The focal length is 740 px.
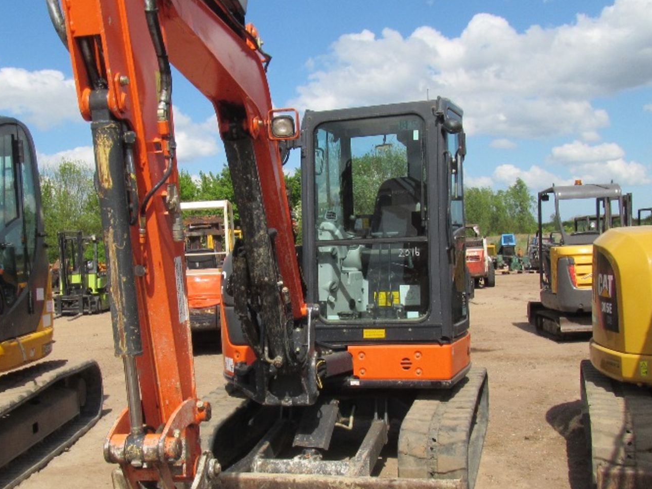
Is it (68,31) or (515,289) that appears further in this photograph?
(515,289)

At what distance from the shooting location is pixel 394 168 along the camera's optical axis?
563 cm

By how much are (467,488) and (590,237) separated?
10.3m

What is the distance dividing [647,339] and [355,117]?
8.39ft

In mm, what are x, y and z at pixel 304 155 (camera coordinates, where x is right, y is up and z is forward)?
(-162, 667, 5644)

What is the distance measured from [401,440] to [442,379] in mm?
625

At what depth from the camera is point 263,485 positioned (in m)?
4.44

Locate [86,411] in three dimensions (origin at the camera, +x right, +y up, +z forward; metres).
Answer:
(-2.55, -1.77, 7.72)

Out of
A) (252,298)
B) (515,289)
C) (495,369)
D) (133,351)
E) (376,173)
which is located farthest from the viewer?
(515,289)

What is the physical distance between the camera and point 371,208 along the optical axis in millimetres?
5689

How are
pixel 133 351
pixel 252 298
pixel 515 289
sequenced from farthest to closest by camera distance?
pixel 515 289, pixel 252 298, pixel 133 351

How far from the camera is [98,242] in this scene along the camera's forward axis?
22.5 metres

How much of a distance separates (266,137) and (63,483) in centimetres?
332

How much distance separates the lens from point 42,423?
661 centimetres

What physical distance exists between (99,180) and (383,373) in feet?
9.88

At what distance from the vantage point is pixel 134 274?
118 inches

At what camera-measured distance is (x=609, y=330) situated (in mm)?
5363

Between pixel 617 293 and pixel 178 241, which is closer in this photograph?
pixel 178 241

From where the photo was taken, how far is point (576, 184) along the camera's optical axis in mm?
14681

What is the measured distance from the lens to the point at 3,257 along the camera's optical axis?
6.06 metres

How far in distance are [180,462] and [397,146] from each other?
331 cm

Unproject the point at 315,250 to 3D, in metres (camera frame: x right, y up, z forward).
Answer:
(-0.08, -0.04, 5.64)
